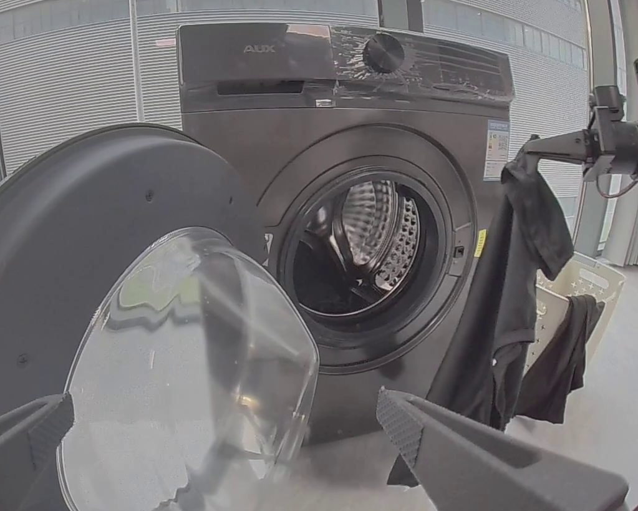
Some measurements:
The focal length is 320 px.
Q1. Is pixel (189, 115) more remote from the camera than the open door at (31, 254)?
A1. Yes

